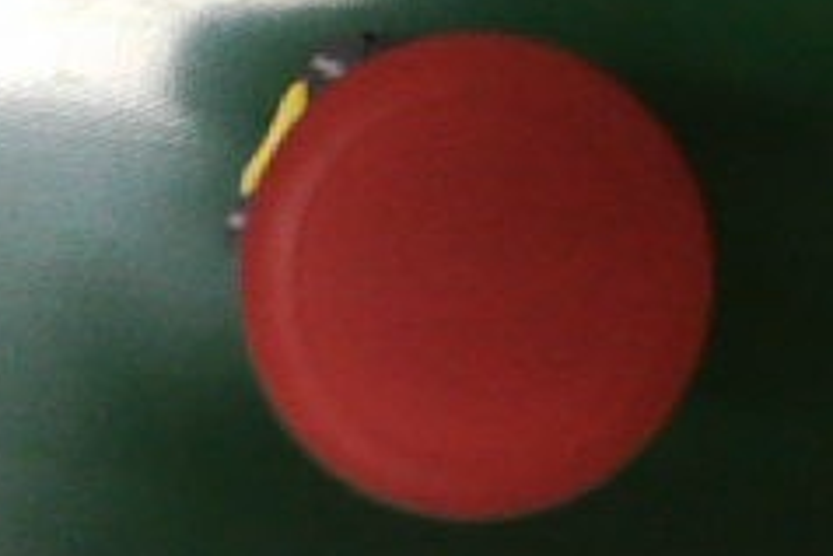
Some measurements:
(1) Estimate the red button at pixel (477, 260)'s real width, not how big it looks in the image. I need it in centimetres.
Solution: Approx. 4.0 centimetres.
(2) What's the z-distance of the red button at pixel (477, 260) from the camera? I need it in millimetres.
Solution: Approx. 145 millimetres.
